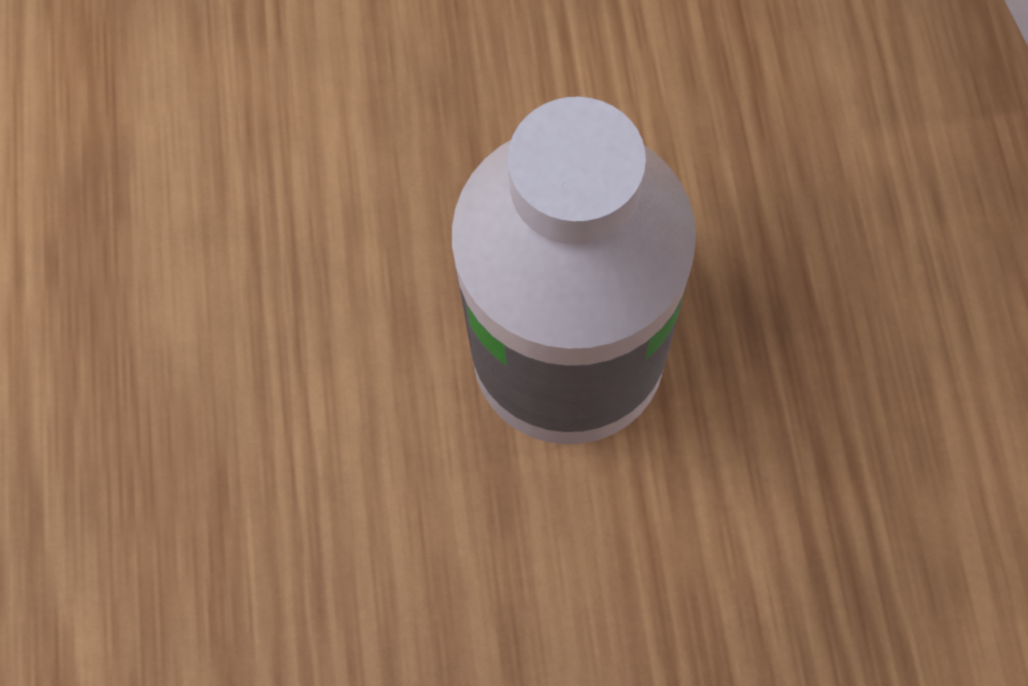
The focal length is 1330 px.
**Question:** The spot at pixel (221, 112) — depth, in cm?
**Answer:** 44.7

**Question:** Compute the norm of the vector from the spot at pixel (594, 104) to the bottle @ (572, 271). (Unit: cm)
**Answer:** 3.8

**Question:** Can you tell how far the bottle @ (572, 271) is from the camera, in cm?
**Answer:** 30.4

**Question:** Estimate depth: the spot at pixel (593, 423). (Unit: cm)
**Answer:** 38.6

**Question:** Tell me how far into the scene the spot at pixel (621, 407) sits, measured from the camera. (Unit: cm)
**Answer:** 38.1

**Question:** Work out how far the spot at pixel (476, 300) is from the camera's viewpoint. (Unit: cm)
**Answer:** 32.2

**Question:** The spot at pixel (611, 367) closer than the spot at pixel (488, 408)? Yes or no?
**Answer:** Yes

